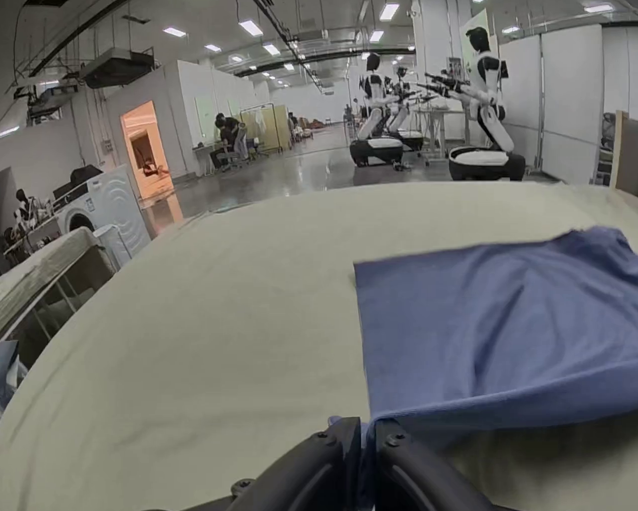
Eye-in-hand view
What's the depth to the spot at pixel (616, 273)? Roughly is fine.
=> About 31 centimeters
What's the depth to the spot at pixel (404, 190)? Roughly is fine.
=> About 92 centimeters
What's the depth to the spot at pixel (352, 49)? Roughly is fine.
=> About 651 centimeters
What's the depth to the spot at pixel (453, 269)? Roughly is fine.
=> About 42 centimeters
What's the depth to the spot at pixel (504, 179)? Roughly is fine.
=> About 216 centimeters
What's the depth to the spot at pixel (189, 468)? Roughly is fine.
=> About 22 centimeters
